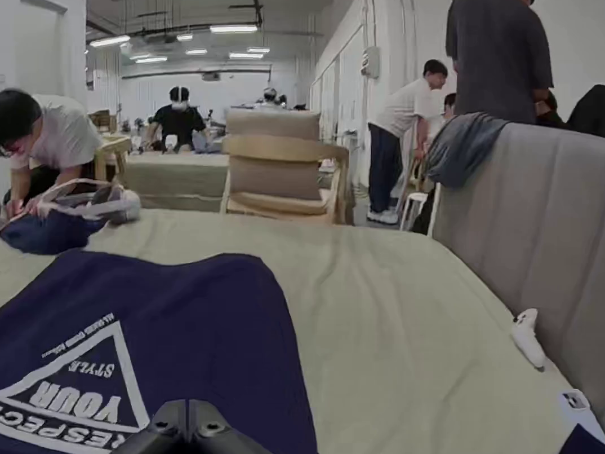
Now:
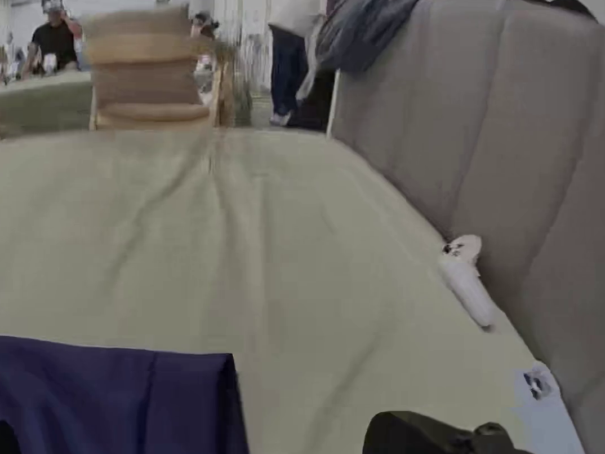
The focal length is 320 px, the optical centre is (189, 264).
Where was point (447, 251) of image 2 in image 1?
[515, 321]
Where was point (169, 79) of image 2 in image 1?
[295, 177]
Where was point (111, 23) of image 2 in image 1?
[250, 123]
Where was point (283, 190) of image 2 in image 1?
[403, 278]
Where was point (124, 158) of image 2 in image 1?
[281, 242]
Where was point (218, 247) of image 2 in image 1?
[369, 312]
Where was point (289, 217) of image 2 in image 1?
[410, 297]
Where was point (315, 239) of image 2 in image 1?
[429, 312]
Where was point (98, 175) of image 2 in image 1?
[267, 253]
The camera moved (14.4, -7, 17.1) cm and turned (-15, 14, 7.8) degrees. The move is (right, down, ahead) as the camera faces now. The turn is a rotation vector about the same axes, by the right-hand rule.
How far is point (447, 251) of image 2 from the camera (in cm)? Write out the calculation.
In image 1: (515, 321)
Lens distortion: too large to triangulate
Estimated depth ≈ 34.6 cm
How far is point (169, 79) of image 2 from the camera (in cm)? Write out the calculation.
In image 1: (295, 177)
Lens distortion: too large to triangulate
Estimated depth ≈ 99.0 cm
